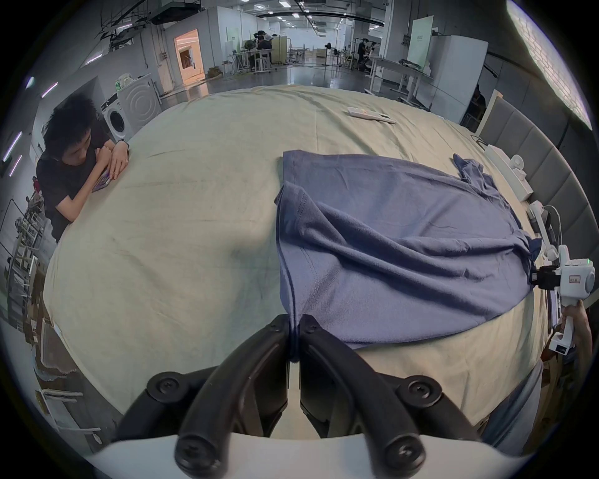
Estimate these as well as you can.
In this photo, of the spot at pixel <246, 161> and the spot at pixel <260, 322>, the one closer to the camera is the spot at pixel <260, 322>.
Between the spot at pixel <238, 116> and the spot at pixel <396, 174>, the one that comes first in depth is the spot at pixel <396, 174>.
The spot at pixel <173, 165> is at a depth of 304 mm.
